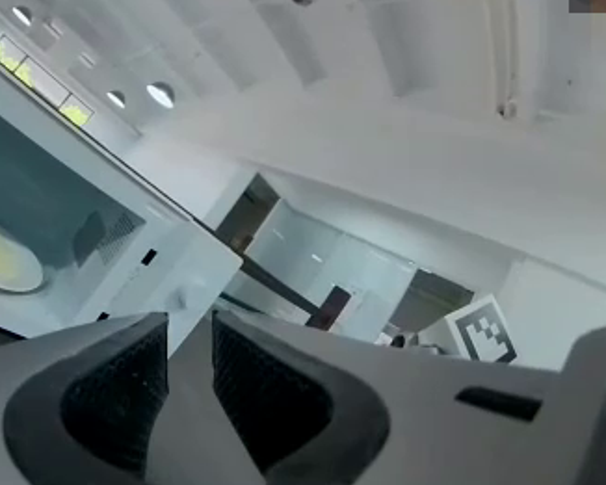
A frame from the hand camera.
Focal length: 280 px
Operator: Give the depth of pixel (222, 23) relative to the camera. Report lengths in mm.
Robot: I'd say 3283 mm.
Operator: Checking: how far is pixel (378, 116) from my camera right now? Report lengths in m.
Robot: That's 3.350 m.
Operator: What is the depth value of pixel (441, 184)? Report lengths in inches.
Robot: 108.3 in, roughly.
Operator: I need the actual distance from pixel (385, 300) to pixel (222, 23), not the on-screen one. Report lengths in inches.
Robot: It comes to 190.1 in.
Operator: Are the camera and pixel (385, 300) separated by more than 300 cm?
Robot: yes
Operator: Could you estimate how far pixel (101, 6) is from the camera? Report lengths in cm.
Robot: Around 316.3 cm.
